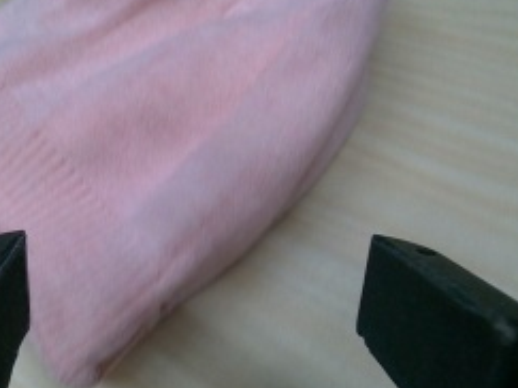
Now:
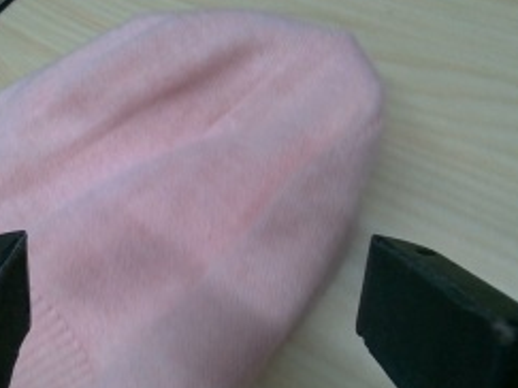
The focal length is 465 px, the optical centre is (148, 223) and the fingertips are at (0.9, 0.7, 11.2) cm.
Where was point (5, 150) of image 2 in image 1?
[24, 37]
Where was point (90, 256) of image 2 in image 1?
[115, 116]
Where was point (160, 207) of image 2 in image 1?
[182, 73]
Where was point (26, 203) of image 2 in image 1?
[46, 84]
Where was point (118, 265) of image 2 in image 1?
[141, 125]
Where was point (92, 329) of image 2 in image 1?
[115, 191]
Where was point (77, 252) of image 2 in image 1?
[100, 116]
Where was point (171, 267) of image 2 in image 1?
[193, 126]
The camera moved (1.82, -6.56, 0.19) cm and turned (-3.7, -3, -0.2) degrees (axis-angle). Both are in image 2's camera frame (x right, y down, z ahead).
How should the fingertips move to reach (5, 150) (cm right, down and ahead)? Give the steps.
Same point in image 1: (24, 37)
Lens distortion: small
With the camera's turn undone = (24, 37) rotated by (3.7, 3, 0.2) degrees = (47, 3)
Disparity in y = 3 - 150 = -147 px
Pixels from centre = 3 - 223 = -220 px
Depth = (focal length · move down - pixels from centre · move ahead) / disparity = (465 · (-6.56) - (-220) · 0.19) / (-147) = (-3050.4 - (-41.8)) / (-147) = -3008.6 / (-147) = 20.5 cm
Right of the camera = (x - centre x) · depth / focal length = (5 - 148) · 20.5 / 465 = -6.3 cm
Down from the camera = (y - centre y) · depth / focal length = (150 - 223) · 20.5 / 465 = -3.2 cm
Offset = (right, down, depth) - fingertips = (-6.3, -3.2, 20.5) - (0.9, 0.7, 11.2) = (-7.2, -3.9, 9.3) cm
Between the fingers? no
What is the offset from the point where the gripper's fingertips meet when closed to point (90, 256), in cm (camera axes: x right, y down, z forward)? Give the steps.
Same point in image 1: (115, 116)
Lens distortion: small
With the camera's turn undone = (115, 116) rotated by (3.7, 3, 0.2) degrees = (139, 84)
Disparity in y = 84 - 256 = -172 px
Pixels from centre = 84 - 223 = -139 px
Depth = (focal length · move down - pixels from centre · move ahead) / disparity = (465 · (-6.56) - (-139) · 0.19) / (-172) = (-3050.4 - (-26.41)) / (-172) = -3023.99 / (-172) = 17.6 cm
Right of the camera = (x - centre x) · depth / focal length = (90 - 148) · 17.6 / 465 = -2.2 cm
Down from the camera = (y - centre y) · depth / focal length = (256 - 223) · 17.6 / 465 = 1.2 cm
Offset = (right, down, depth) - fingertips = (-2.2, 1.2, 17.6) - (0.9, 0.7, 11.2) = (-3.1, 0.5, 6.4) cm
Between the fingers? no
